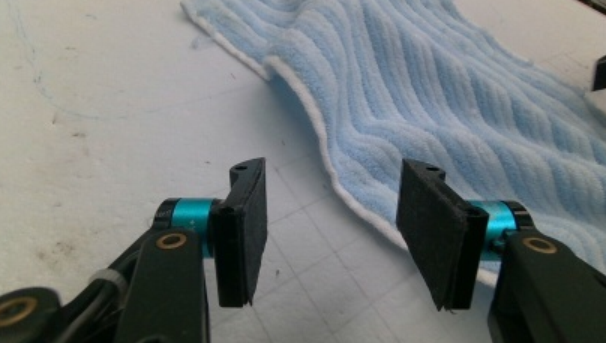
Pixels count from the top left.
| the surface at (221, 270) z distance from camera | 7.3 cm |
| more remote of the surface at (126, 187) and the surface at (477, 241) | the surface at (126, 187) |
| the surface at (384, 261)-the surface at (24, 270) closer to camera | the surface at (24, 270) |
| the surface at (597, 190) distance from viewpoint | 17.5 cm |
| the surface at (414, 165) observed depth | 9.6 cm |
